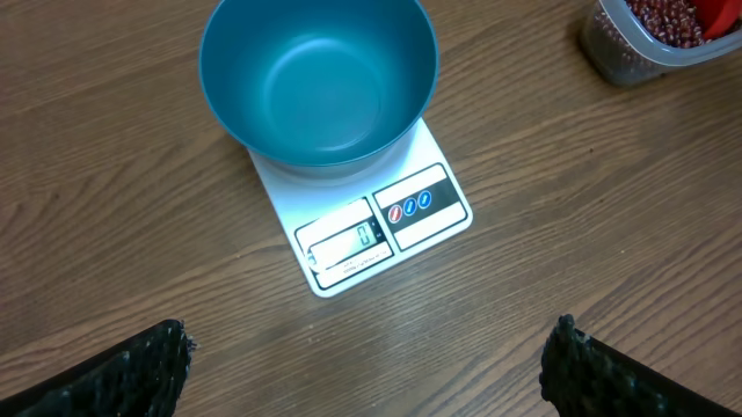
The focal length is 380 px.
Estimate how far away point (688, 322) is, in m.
0.33
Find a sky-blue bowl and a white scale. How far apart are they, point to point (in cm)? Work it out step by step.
Sky-blue bowl: at (318, 67), depth ≈ 32.7 cm
White scale: at (366, 218), depth ≈ 31.9 cm
Difference in the image plane ≈ 13.7 cm
Depth difference = 32.7 − 31.9 = 0.8 cm
Total distance = √(difference in the image plane² + depth difference²) = √(13.7² + 0.8²) = 13.7 cm
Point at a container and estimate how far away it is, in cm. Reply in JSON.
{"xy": [632, 58], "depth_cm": 33.7}
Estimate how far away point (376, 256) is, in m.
0.32
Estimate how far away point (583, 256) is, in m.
0.34
